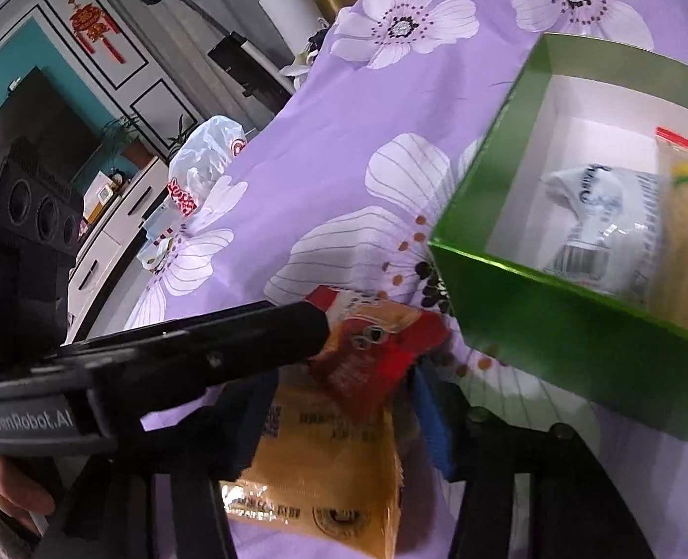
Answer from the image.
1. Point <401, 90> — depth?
From the lens, point <401, 90> is about 264mm away.
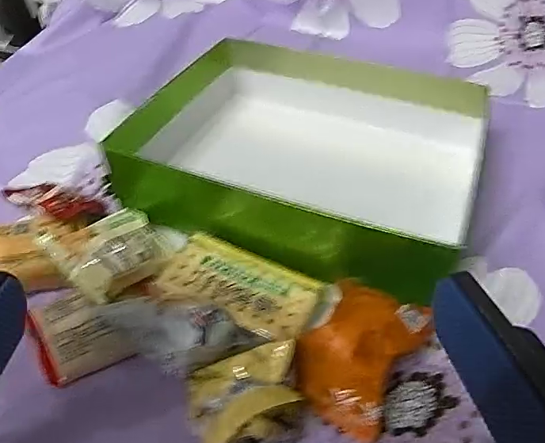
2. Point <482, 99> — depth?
From the lens, point <482, 99> is about 395mm away.
